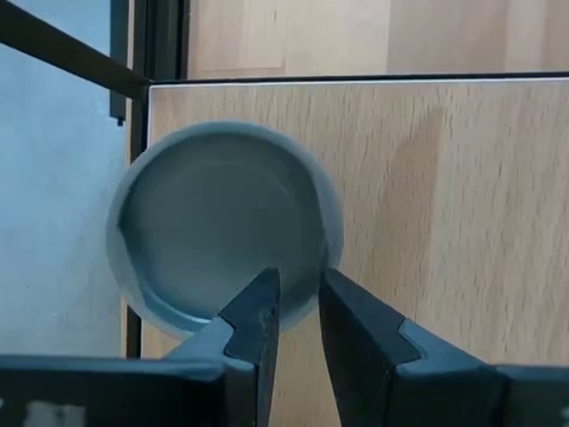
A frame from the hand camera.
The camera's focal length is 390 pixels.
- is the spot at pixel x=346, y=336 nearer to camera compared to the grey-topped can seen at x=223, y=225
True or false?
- true
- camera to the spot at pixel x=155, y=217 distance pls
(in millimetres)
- around 132 millimetres
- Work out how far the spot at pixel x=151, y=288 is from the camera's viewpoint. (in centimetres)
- around 13.3 centimetres
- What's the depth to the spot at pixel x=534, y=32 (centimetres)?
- around 16.1 centimetres
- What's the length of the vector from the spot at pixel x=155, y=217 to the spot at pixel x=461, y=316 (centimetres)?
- around 10.9 centimetres
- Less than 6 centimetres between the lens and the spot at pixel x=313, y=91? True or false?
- false
